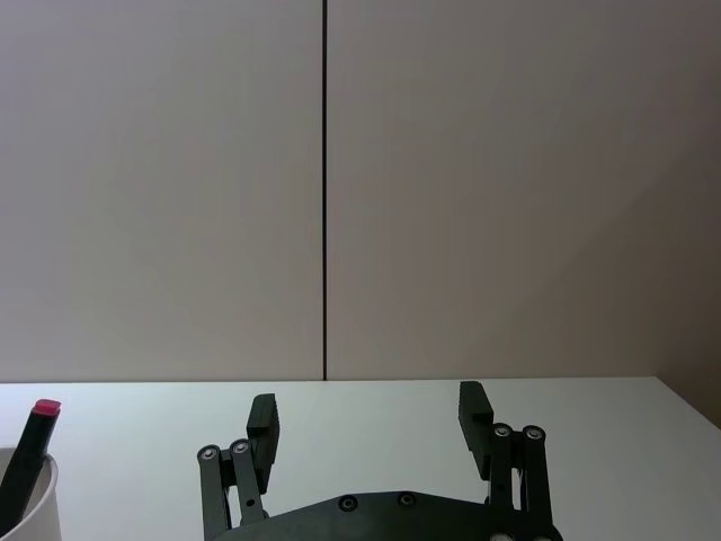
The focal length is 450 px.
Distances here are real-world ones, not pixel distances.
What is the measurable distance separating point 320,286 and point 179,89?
0.24 metres

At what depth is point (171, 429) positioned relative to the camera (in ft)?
1.49

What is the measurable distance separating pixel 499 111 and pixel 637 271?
0.24 metres

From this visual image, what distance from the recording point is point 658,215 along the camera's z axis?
0.47m

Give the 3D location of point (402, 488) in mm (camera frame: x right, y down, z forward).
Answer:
(39, 194, 393)

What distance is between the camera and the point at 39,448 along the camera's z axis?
9.98 inches

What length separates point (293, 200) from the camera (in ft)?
1.49

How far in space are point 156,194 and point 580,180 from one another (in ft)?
1.42

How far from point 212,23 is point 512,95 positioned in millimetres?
285

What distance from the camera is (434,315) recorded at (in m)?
0.51

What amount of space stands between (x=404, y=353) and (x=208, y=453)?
0.39 m

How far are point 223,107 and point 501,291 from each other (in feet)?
1.14

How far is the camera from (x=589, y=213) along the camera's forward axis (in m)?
0.46

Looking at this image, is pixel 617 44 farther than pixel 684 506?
Yes

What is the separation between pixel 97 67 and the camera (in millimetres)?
407

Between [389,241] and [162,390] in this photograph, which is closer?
[389,241]

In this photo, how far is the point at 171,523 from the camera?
35.7 cm

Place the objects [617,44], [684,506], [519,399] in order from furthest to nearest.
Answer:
[519,399], [617,44], [684,506]

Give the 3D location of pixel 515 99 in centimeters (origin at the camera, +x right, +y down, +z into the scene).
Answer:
(15.0, -16.4, 42.3)

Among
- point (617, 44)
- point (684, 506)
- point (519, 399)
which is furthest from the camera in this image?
point (519, 399)

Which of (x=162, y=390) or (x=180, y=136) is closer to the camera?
(x=180, y=136)

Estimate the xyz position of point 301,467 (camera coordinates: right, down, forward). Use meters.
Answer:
(-0.054, 0.183, 0.412)

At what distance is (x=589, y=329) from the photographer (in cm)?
51.6
